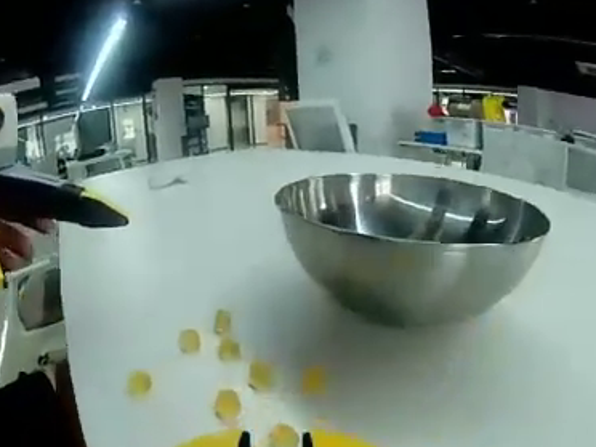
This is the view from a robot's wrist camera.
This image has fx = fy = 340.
**Question:** Estimate depth: the pillar at (366, 60).
**Answer:** Somewhere near 2.82 metres.

**Question:** So how far away from us is pixel (348, 148) in this picture?
**Answer:** Depth: 1.53 metres.

**Question:** Find which of pixel (354, 122) and pixel (340, 354) lies farther from the camera.
**Answer:** My answer is pixel (354, 122).

